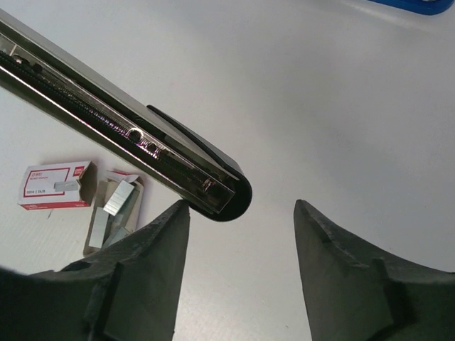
Give the horizontal offset in the image from the fingertips to the box seen at [57, 185].
Answer:
6.5 inches to the left
Going 5 inches along the direction the fingers point: short of the box seen at [57, 185] still? True or false?
Answer:
false
